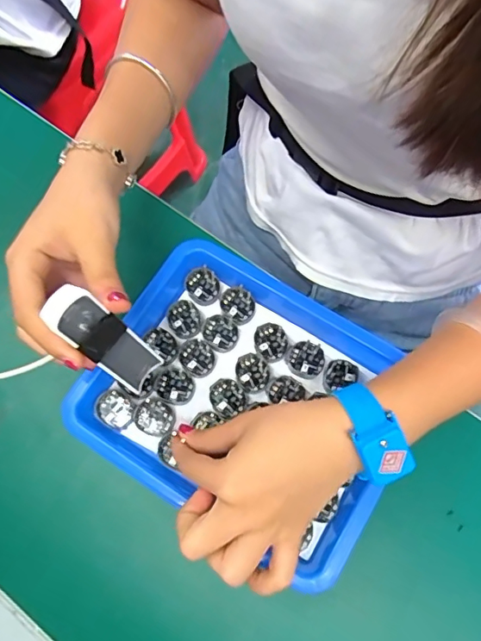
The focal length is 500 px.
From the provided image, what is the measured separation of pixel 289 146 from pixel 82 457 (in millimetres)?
295

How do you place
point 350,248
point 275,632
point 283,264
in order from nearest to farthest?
point 275,632
point 350,248
point 283,264

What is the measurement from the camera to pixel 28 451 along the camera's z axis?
0.372 m

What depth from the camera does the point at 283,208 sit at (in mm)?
437

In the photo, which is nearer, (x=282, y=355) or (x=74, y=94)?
(x=282, y=355)

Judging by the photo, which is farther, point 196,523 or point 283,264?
point 283,264

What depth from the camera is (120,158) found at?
0.330 metres

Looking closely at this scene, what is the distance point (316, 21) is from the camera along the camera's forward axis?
237mm

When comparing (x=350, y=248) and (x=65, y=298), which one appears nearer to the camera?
(x=65, y=298)

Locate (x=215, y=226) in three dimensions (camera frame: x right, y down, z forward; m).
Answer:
(-0.028, -0.103, 0.545)

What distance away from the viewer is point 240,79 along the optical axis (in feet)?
1.467

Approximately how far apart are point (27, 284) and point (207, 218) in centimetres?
30.7

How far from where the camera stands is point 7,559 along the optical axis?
34.3cm

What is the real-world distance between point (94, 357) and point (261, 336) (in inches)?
5.57

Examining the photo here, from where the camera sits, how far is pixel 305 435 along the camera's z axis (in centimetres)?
28.5

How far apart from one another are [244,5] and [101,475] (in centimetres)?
31.0

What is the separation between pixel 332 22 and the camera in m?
0.233

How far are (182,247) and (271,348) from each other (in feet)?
0.343

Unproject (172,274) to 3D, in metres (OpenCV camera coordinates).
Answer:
(-0.053, -0.036, 0.388)

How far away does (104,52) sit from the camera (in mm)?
810

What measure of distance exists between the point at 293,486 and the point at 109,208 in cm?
19.8

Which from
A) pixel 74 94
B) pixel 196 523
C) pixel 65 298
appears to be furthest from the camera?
pixel 74 94

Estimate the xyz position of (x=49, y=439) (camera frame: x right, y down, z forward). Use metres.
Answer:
(-0.142, 0.089, 0.372)
